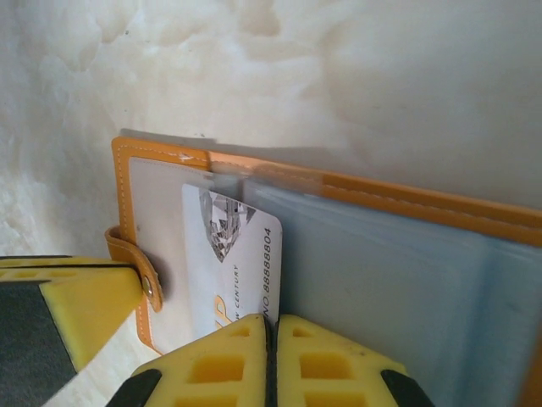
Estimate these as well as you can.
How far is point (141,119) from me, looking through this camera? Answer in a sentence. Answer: Its depth is about 0.130 meters.
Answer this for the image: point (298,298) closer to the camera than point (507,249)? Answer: No
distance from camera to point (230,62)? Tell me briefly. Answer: Estimated at 0.098 meters.
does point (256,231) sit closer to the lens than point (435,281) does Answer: No
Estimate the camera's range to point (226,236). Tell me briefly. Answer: Around 0.107 meters.
